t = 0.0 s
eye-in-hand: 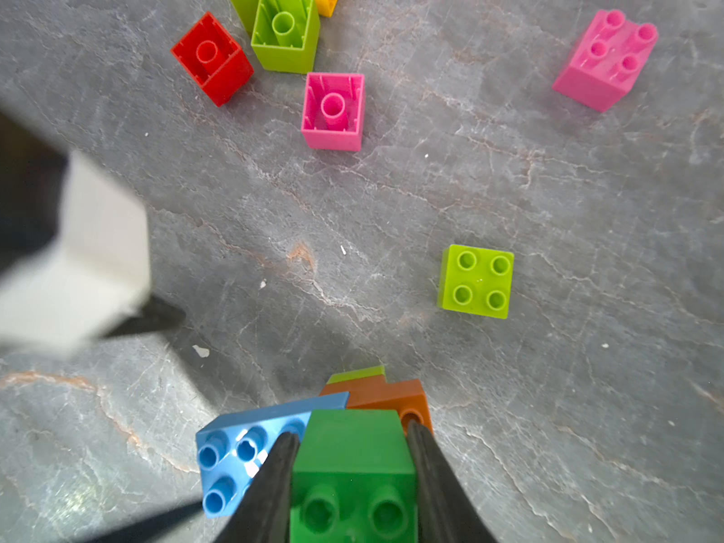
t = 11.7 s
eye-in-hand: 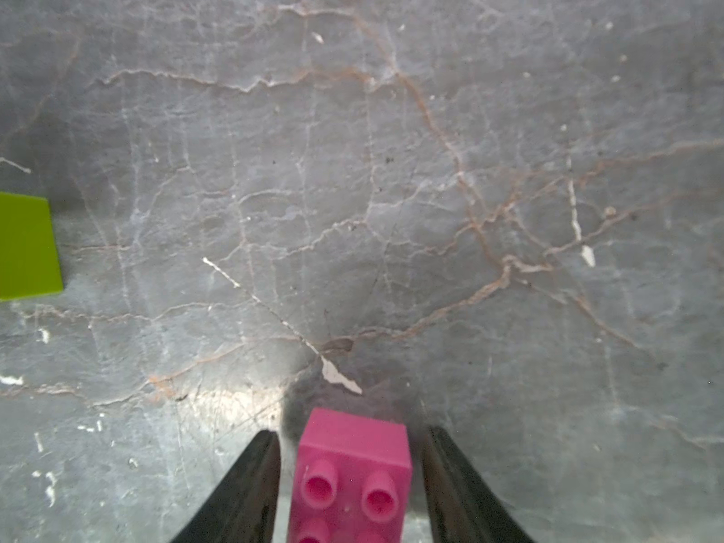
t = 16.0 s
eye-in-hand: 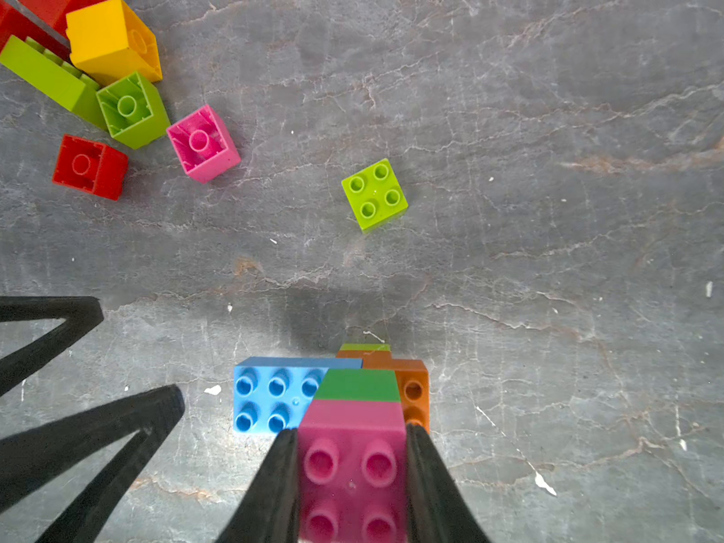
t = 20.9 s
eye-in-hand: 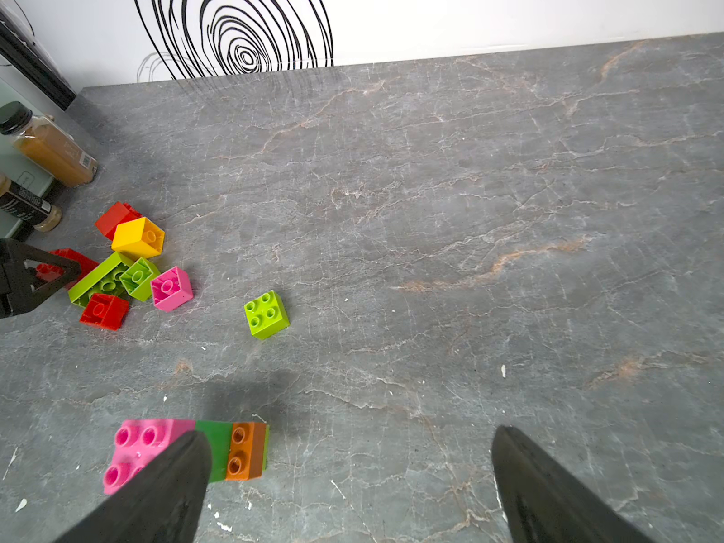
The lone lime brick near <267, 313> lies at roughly 10.9 inches from the camera.
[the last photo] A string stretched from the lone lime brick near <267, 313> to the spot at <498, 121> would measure 12.7 inches.
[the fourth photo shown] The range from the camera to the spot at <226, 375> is 11.1 inches.
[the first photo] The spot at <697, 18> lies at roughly 7.0 inches from the camera.
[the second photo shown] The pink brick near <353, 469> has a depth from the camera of 3.3 inches.
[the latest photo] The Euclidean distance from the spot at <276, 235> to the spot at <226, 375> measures 5.7 inches.
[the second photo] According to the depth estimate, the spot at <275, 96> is 3.8 inches from the camera.
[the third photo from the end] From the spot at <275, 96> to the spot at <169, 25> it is 1.6 inches.
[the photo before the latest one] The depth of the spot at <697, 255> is 7.7 inches.
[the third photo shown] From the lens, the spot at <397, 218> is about 8.1 inches away.
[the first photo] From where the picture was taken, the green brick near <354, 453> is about 3.2 inches away.
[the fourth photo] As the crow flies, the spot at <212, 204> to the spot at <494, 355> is 14.0 inches.
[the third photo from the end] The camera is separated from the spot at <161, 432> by 4.2 inches.
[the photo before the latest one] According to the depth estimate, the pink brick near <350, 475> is 3.3 inches from the camera.
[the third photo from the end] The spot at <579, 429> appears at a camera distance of 3.9 inches.
